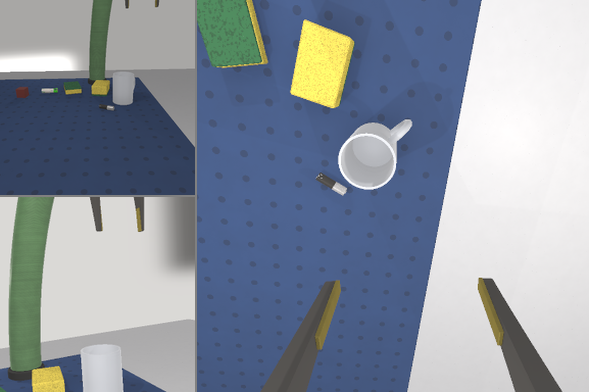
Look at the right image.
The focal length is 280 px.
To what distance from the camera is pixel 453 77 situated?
0.414m

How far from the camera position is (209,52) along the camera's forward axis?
0.390m

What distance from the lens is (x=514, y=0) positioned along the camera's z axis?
44.21 inches

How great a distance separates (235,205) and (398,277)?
0.312 meters

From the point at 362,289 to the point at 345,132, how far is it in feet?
0.995

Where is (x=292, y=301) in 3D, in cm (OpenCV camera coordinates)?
(-19.5, 20.7, 57.2)

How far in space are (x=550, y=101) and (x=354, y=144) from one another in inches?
46.82

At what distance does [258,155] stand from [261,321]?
0.345m

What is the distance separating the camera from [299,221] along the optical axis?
0.507 meters

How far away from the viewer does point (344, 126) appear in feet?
1.458

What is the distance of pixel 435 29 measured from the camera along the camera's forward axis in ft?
1.286

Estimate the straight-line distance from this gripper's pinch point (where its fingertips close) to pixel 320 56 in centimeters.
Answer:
32.4

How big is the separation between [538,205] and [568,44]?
2.511 feet

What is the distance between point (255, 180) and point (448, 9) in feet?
1.276

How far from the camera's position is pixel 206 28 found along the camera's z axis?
37.9 cm

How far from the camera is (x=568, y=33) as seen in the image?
3.799 ft

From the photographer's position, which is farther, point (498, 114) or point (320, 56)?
point (498, 114)

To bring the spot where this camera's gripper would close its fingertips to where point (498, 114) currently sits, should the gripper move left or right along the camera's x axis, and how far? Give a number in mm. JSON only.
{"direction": "right", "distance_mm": 484}

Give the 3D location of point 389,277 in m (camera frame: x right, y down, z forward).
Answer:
(-0.006, 0.159, 0.549)

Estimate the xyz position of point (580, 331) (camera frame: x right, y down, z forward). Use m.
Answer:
(1.240, 0.896, 1.782)

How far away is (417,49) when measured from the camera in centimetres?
40.2
